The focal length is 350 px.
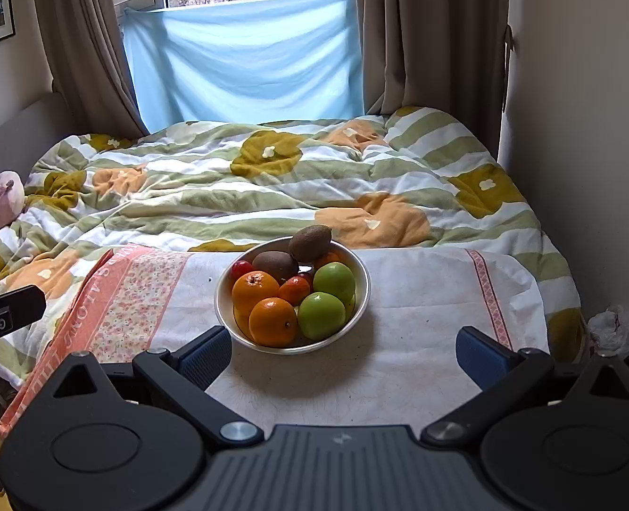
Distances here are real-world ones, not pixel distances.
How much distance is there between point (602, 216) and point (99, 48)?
2042mm

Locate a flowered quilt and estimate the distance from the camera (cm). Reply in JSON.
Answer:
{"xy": [289, 178], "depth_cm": 101.3}

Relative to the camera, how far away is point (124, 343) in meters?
0.430

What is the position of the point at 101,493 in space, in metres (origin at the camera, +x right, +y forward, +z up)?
(-0.033, 0.037, -0.036)

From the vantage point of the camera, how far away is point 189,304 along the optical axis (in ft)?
1.572

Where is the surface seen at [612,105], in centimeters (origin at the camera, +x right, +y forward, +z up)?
(75.8, 59.4, 38.5)

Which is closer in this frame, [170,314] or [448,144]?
[170,314]

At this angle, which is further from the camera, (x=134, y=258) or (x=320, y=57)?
(x=320, y=57)

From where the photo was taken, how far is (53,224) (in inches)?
37.30

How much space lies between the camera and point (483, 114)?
1297 millimetres

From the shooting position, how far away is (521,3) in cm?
90.2

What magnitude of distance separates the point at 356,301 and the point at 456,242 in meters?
0.452

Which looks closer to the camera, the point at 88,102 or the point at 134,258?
the point at 134,258

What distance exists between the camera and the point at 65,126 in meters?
1.345

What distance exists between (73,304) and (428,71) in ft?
4.303

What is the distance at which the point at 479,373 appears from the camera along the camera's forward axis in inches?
4.19

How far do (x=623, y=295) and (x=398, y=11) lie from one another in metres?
1.162

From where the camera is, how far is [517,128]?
1163mm

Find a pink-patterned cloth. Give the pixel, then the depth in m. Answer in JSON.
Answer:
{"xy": [383, 333], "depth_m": 0.415}
